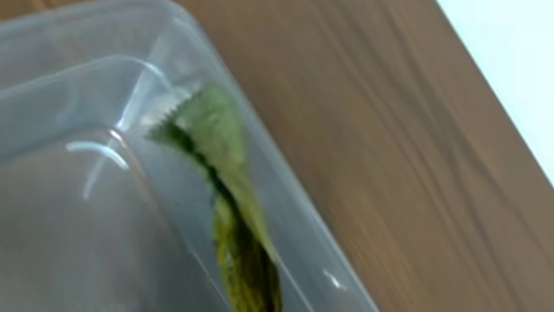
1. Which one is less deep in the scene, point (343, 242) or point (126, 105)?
point (126, 105)
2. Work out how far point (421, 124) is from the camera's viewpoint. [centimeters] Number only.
42.4
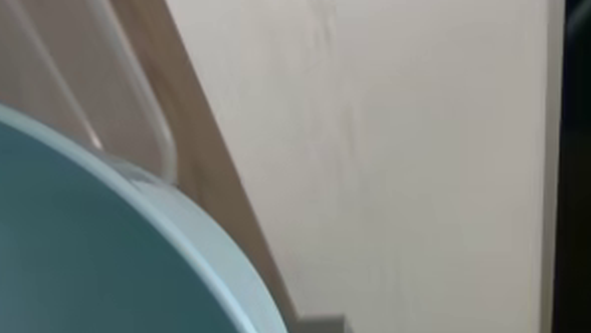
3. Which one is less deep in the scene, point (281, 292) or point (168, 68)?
point (168, 68)
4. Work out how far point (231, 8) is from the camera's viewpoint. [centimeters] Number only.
63.0
